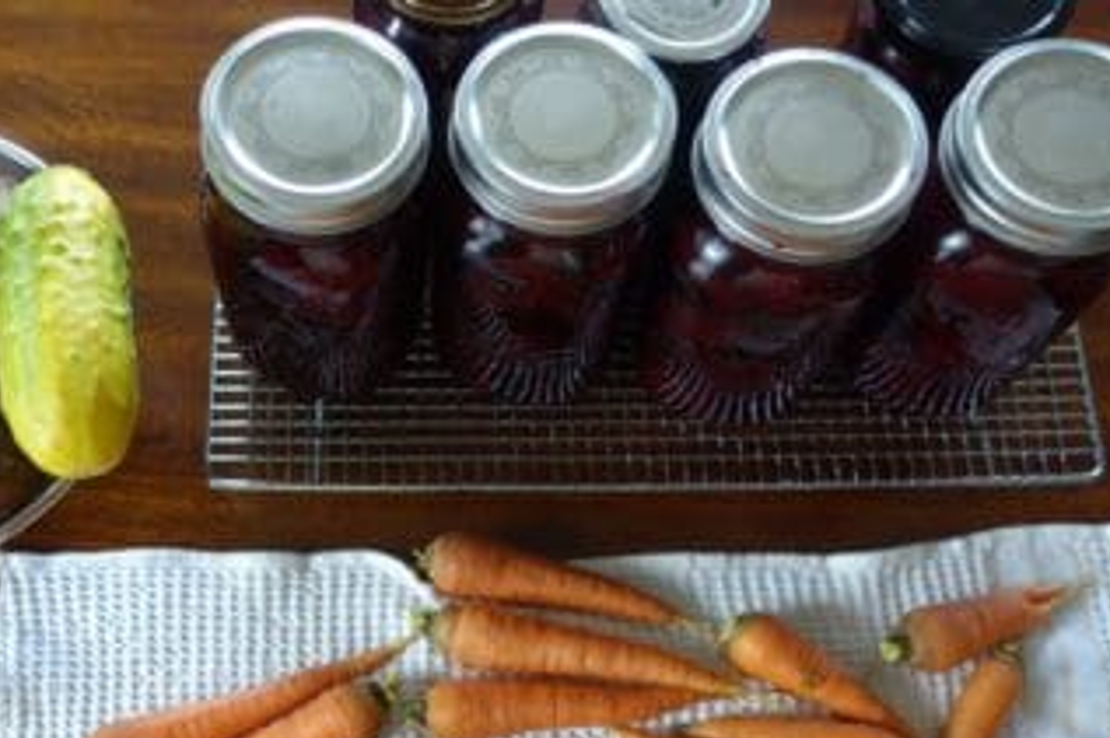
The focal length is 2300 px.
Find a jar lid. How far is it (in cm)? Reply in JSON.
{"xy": [1062, 148], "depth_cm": 86.7}
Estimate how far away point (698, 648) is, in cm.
97.8
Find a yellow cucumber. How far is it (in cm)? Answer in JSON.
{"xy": [64, 323], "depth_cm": 85.4}
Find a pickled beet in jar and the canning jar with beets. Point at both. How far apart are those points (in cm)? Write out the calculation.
Pickled beet in jar: at (316, 201), depth ≈ 84.7 cm
Canning jar with beets: at (547, 208), depth ≈ 85.2 cm
Difference in the image plane ≈ 8.5 cm
Depth difference = 85.2 - 84.7 = 0.5 cm
Total distance = √(difference in the image plane² + depth difference²) = √(8.5² + 0.5²) = 8.5 cm
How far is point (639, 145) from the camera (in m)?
0.858
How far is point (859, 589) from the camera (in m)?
0.983
